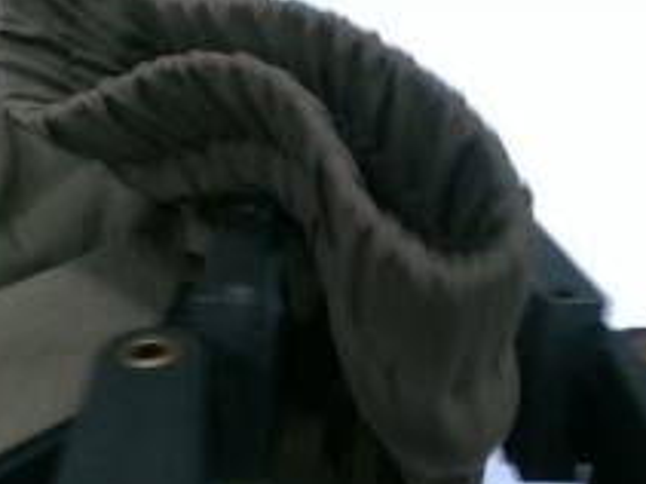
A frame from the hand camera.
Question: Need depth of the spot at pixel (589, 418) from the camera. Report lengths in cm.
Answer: Estimated at 7.3 cm.

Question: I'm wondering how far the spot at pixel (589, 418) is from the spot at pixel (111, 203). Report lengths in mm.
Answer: I'd say 91 mm.

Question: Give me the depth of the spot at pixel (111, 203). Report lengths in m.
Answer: 0.127 m or so.

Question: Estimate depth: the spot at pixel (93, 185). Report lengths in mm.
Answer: That's 127 mm.

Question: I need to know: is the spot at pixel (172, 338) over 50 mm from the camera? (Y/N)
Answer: Y.

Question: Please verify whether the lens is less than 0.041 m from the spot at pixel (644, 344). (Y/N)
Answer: N.

